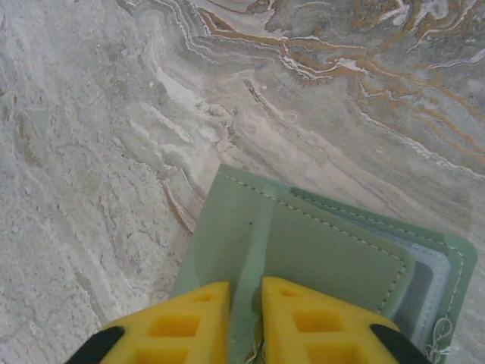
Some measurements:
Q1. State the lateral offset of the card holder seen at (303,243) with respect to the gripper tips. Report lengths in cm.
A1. Best guess: 1.7 centimetres right.

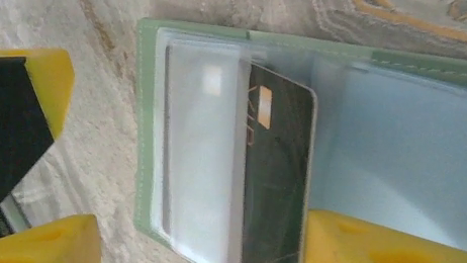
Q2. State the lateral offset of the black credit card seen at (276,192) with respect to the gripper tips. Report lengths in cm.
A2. Best guess: 2.4 centimetres right.

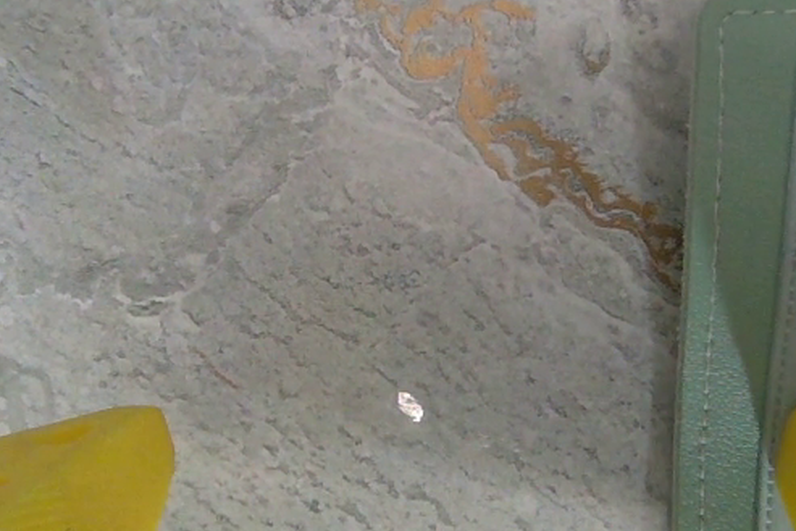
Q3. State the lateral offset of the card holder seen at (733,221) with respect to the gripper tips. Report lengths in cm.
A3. Best guess: 3.6 centimetres right.

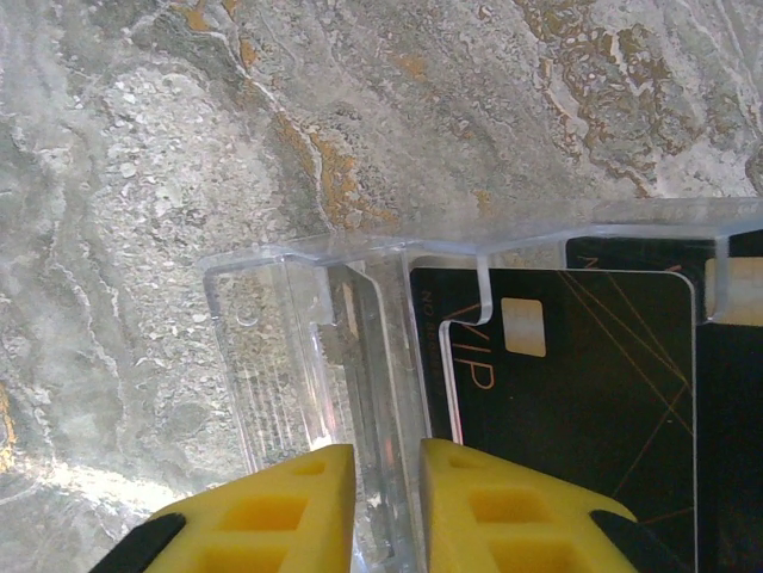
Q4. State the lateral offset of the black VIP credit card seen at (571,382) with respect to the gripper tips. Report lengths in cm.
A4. Best guess: 3.3 centimetres right.

